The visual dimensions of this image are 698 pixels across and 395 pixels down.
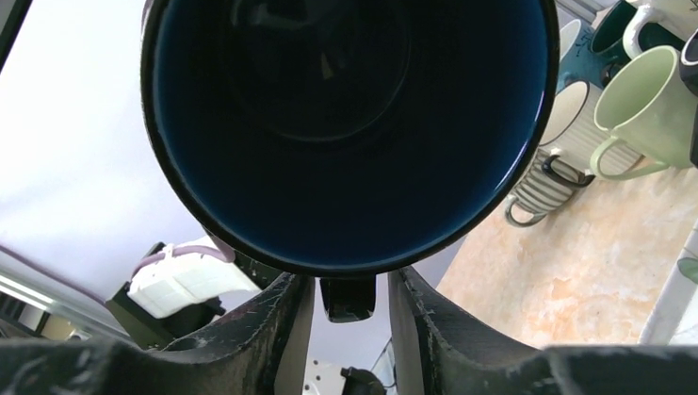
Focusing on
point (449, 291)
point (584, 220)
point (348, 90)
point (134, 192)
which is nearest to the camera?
point (348, 90)

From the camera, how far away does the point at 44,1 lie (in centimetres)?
77.5

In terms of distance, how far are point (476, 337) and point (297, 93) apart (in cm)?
9.8

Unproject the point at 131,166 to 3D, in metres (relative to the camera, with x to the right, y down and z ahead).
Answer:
(-0.428, -0.061, 0.813)

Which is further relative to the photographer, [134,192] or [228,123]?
[134,192]

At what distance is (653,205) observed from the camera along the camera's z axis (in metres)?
0.398

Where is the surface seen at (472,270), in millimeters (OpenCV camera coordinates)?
(214, 126, 696)

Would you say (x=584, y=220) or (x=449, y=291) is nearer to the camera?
(x=584, y=220)

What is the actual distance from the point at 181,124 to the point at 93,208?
34.50 inches

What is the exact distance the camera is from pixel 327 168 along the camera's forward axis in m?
0.138

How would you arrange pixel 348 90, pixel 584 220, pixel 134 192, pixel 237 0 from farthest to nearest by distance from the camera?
pixel 134 192 → pixel 584 220 → pixel 348 90 → pixel 237 0

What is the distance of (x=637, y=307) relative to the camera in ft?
1.171

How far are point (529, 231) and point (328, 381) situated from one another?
35.6cm

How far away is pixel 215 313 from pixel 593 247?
46.7cm

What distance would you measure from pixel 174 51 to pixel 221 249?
301mm

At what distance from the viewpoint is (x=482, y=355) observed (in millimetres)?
63

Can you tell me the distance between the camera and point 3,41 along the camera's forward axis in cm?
78.4

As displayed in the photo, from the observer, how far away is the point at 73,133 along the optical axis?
0.807 metres

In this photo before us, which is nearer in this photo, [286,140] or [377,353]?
[286,140]

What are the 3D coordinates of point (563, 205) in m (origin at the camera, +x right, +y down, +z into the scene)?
(0.292, 0.010, 0.541)

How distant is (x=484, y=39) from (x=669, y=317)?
334 mm

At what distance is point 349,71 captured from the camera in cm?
14.0

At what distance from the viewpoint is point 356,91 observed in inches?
5.59
